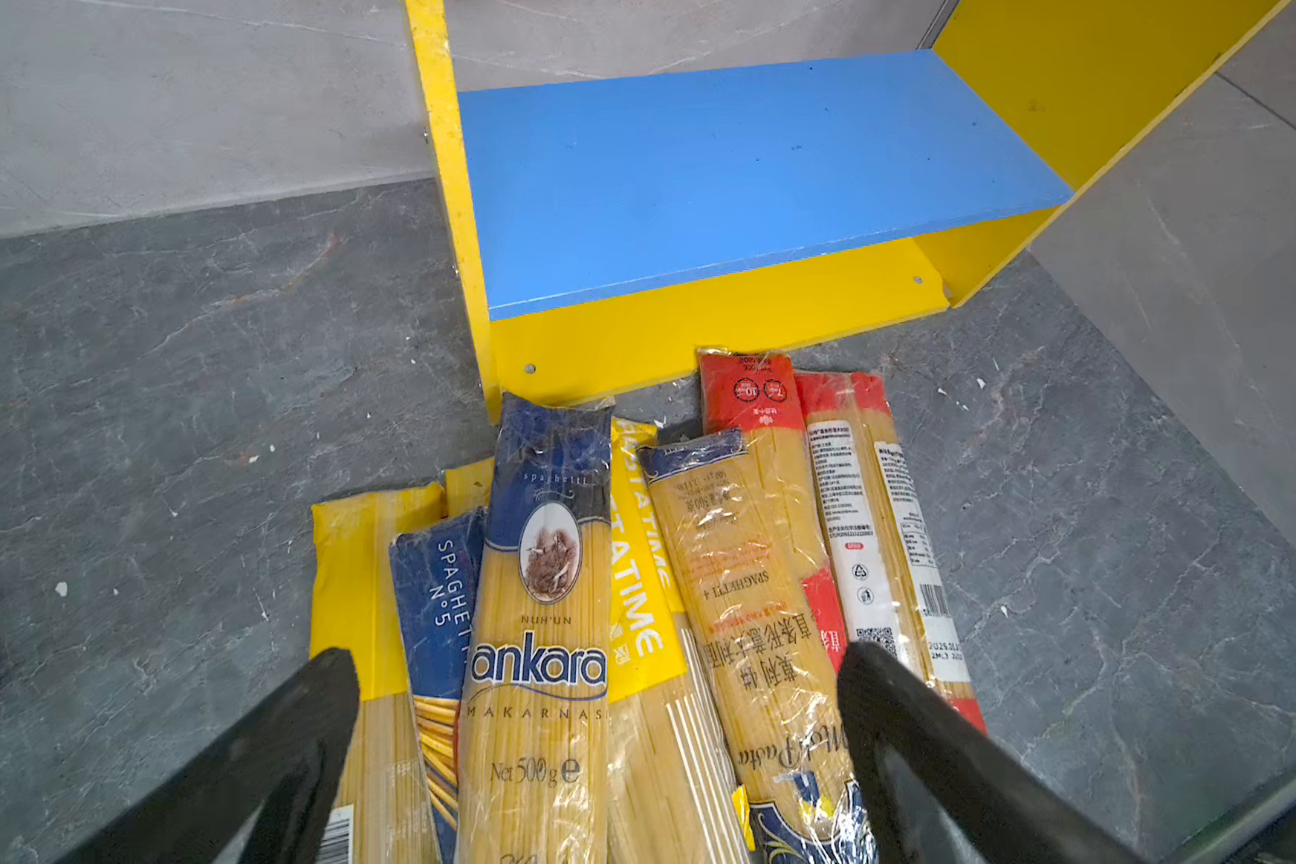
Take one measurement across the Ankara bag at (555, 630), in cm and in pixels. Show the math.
Real size ≈ 7.6 cm
Opposite edges: (474, 628), (609, 632)
Apparent size = √((609 - 474)² + (632 - 628)²) = 135 px
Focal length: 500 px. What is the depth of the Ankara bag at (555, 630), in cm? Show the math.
Distance from the camera = focal length · real size / apparent size = 500 · 7.6 / 135 = 28.1 cm
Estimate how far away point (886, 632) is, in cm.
35.1
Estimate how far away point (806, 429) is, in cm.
42.5
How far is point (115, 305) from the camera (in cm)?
43.6
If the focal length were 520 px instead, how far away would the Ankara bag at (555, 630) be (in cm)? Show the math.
Distance from the camera = focal length · real size / apparent size = 520 · 7.6 / 135 = 29.3 cm
